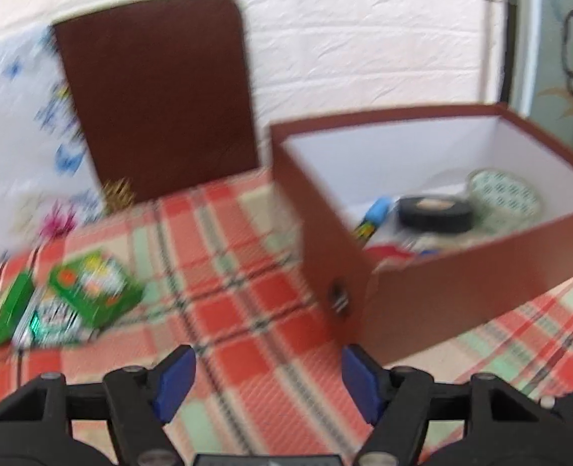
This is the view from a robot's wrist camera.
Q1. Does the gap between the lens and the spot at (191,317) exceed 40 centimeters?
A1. no

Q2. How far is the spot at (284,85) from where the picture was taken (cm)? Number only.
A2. 47.5

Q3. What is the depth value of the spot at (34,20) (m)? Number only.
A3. 0.289

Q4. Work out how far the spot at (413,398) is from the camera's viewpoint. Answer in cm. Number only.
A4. 8.0

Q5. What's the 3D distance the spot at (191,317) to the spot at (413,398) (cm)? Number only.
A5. 23.5

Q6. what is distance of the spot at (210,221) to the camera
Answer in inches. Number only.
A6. 15.0

